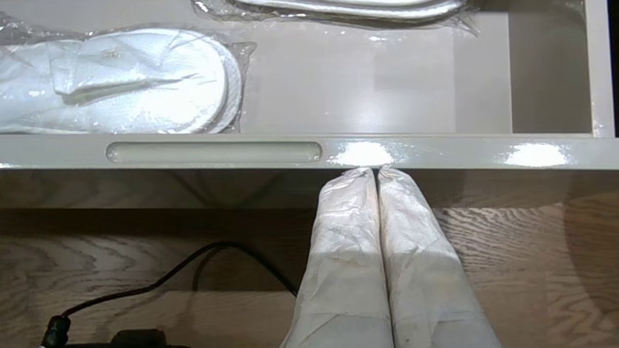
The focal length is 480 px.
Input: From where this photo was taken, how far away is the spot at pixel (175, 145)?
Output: It's 280 mm away.
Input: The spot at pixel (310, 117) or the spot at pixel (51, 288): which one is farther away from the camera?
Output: Looks like the spot at pixel (51, 288).
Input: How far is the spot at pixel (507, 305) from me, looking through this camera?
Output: Close to 809 mm.
